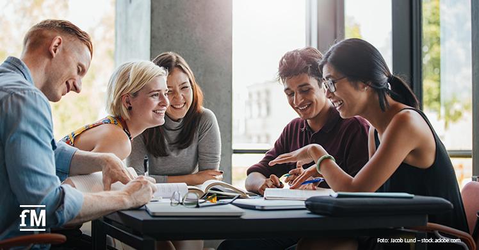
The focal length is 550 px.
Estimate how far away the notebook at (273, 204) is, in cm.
166.9
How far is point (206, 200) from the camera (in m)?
1.604
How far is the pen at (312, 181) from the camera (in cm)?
232.2
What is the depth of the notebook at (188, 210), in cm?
140.0
